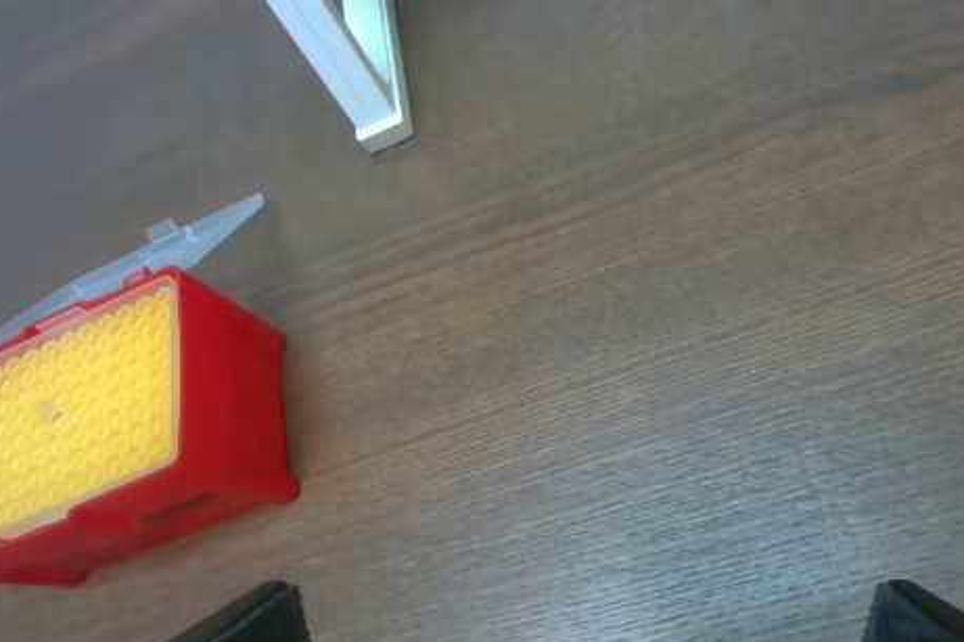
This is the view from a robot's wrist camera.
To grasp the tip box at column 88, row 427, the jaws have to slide left.
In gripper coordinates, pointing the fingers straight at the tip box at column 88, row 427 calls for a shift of 18.2 cm to the left and 5.8 cm down.
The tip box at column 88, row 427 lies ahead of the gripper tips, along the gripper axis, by 13.3 cm.
